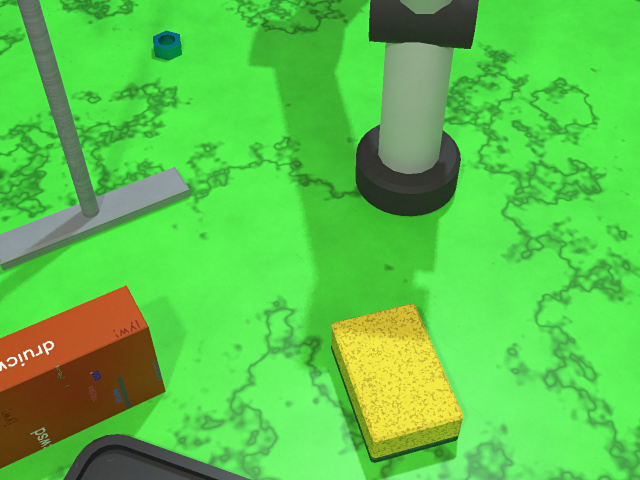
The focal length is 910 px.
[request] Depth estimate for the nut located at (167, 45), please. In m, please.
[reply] 0.867 m
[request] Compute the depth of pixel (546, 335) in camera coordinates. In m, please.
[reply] 0.672 m
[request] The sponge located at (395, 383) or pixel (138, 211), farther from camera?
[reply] pixel (138, 211)
